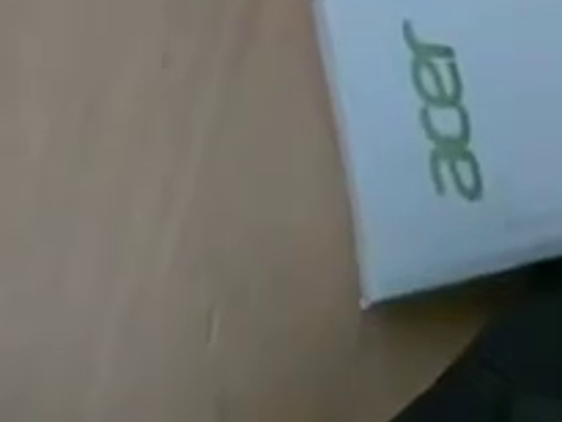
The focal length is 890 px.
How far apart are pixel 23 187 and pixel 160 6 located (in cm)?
2.3

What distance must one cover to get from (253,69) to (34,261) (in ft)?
0.095

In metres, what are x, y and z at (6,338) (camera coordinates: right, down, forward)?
(-0.026, 0.012, 0.099)

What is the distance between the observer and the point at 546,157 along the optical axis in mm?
88

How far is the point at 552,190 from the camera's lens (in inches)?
3.44

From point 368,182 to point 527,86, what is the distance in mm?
19

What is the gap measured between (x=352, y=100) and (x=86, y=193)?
2.9 centimetres

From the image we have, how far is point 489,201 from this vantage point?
88 millimetres

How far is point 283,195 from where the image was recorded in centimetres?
9.7

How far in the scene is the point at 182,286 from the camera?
97 mm

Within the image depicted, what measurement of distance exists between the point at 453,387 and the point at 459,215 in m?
0.023

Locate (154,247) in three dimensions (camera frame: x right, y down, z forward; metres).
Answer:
(-0.012, 0.004, 0.098)

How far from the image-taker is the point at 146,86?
100 millimetres

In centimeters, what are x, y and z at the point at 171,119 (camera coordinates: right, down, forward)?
(-1.1, -1.0, 9.9)

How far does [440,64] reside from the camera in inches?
3.56

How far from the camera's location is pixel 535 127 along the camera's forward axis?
0.290 ft

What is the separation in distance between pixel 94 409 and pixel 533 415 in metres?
0.049

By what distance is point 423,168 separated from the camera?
89mm
